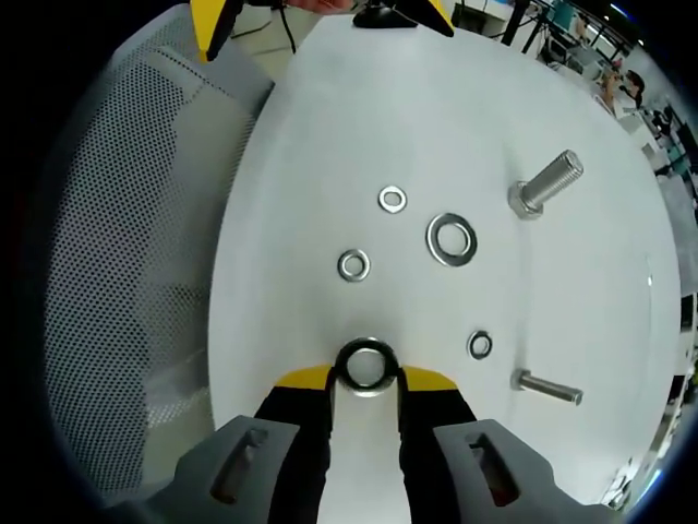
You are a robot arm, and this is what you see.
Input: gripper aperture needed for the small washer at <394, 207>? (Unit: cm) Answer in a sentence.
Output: I'd say 1.8 cm.
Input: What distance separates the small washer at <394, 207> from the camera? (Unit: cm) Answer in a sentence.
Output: The depth is 14.7 cm.
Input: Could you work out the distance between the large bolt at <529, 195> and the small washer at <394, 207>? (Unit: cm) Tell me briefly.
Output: Around 10.3 cm.
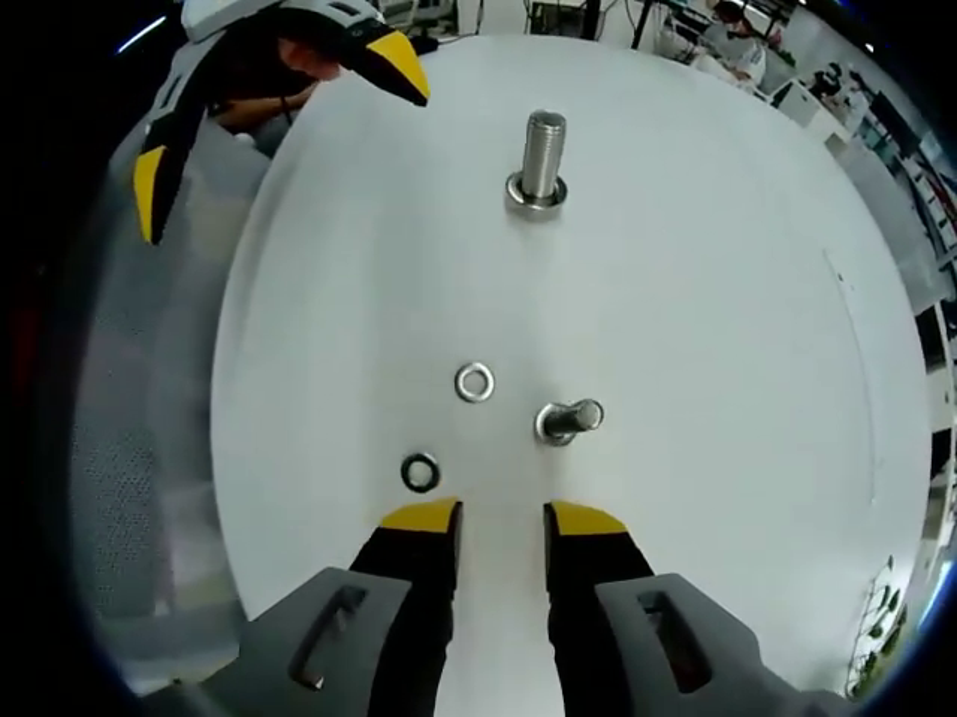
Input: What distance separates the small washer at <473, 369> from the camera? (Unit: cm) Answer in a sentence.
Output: The depth is 15.2 cm.
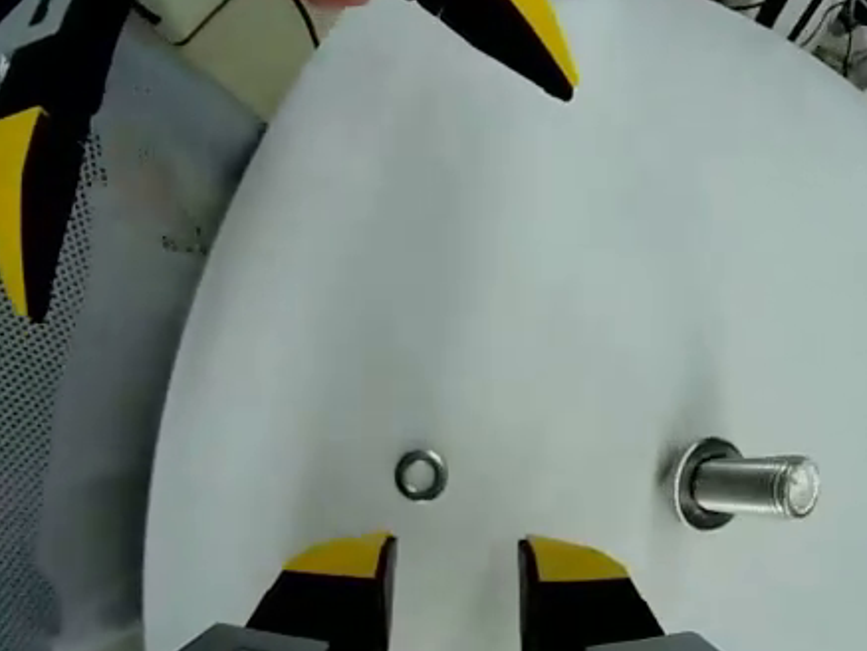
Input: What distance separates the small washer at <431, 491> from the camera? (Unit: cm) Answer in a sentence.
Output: The depth is 15.0 cm.
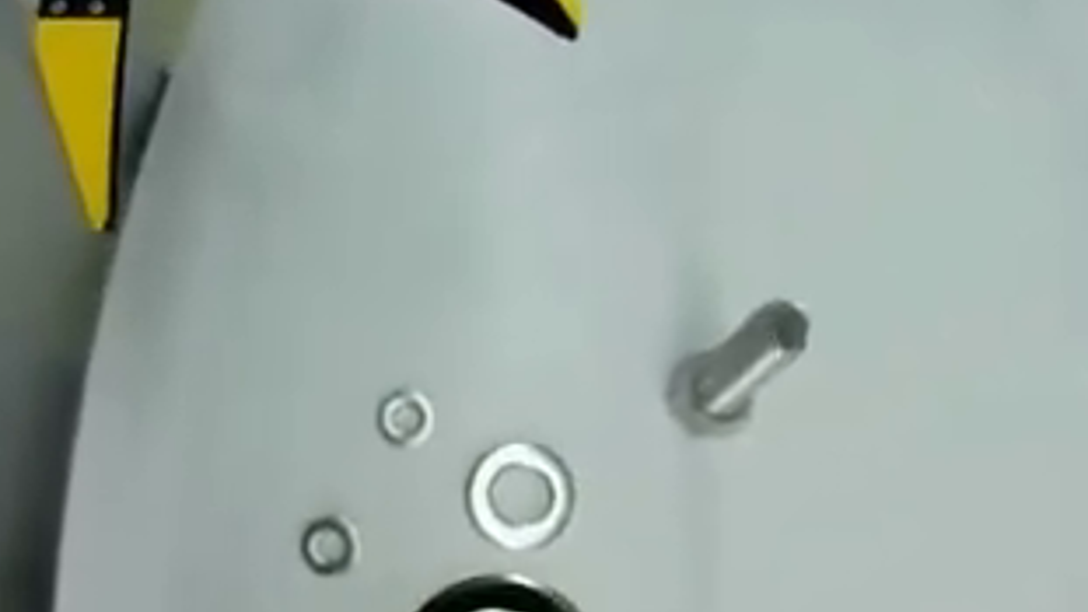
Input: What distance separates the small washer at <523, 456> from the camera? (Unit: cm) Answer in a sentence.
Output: The depth is 25.3 cm.
